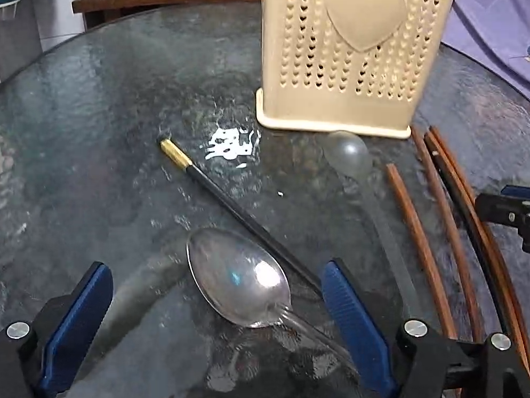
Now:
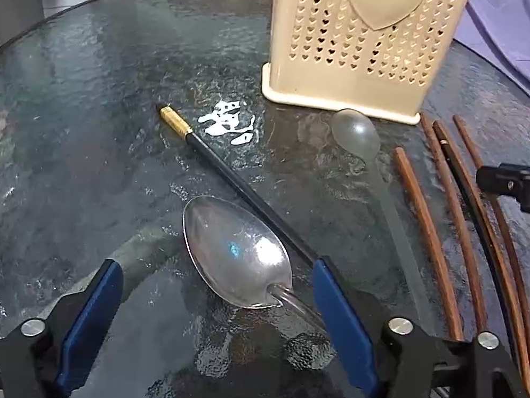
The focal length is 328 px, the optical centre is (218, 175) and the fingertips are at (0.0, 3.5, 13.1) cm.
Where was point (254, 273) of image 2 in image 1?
[254, 295]
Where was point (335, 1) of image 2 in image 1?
[320, 27]
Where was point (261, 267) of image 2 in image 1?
[261, 289]
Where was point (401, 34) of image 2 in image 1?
[386, 53]
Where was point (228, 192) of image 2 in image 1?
[228, 220]
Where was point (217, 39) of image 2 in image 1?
[212, 66]
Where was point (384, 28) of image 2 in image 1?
[369, 48]
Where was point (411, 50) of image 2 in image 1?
[397, 68]
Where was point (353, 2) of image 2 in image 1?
[337, 26]
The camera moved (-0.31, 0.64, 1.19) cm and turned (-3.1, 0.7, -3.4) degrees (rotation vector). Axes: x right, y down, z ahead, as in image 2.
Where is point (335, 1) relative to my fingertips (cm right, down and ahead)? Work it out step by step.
Same point in image 1: (320, 27)
Lens distortion: too large to triangulate
Estimated depth ≈ 17.4 cm
Right of the camera ≈ 7.3 cm
Down from the camera ≈ -10.8 cm
Offset = (right, down, depth) - fingertips = (7.3, -10.8, 17.4) - (0.0, 3.5, 13.1) = (7.3, -14.3, 4.3) cm
Between the fingers? no
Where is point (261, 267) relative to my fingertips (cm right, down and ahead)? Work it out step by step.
Same point in image 1: (261, 289)
Lens distortion: small
With the camera's turn undone = (261, 289) rotated by (3.1, -0.7, 3.4) degrees = (250, 271)
Shift in x = 250 - 261 = -11 px
Pixels from centre = 250 - 218 = 32 px
Depth = (focal length × move right - pixels from centre × move ahead) / shift = (328 × (-0.31) - 32 × 1.19) / (-11) = (-101.68 - 38.08) / (-11) = -139.76 / (-11) = 12.7 cm
Right of the camera = (x - centre x) × depth / focal length = (261 - 218) × 12.7 / 328 = 1.7 cm
Down from the camera = (y - centre y) × depth / focal length = (267 - 175) × 12.7 / 328 = 3.6 cm
Offset = (right, down, depth) - fingertips = (1.7, 3.6, 12.7) - (0.0, 3.5, 13.1) = (1.7, 0.1, -0.4) cm
Between the fingers? yes
